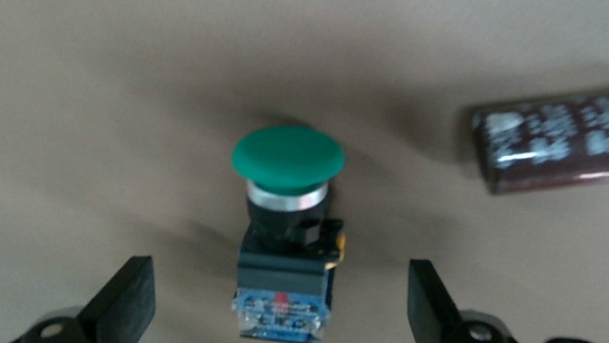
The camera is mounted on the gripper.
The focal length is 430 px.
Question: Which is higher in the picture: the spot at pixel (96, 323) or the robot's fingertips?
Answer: In the picture, the robot's fingertips appear higher than the spot at pixel (96, 323).

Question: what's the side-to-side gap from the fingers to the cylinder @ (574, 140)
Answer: Close to 8.8 cm right.

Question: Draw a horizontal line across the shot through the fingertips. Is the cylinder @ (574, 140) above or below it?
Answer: In the shot, the cylinder @ (574, 140) is above the fingertips.

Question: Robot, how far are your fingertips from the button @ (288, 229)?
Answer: About 2.5 cm straight-line.

